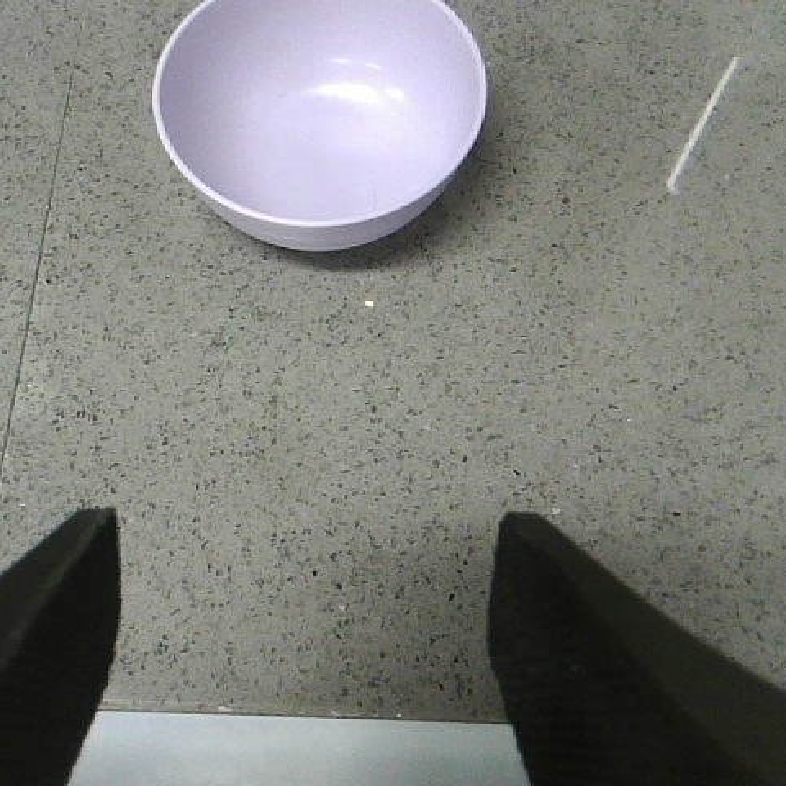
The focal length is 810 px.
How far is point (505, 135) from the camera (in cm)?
38.3
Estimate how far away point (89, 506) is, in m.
0.320
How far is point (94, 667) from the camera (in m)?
0.105
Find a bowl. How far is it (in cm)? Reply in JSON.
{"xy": [318, 118], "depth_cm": 37.5}
